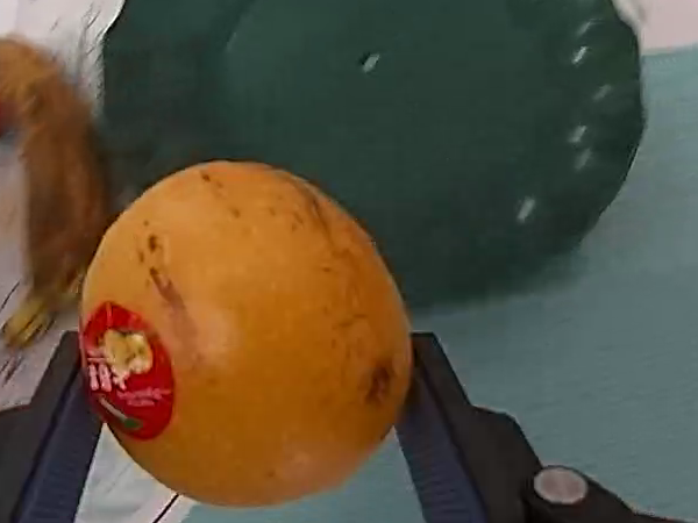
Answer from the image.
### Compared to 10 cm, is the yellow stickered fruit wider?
Nope

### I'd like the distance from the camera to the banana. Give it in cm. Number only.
28.1

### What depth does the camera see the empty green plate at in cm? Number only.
30.5

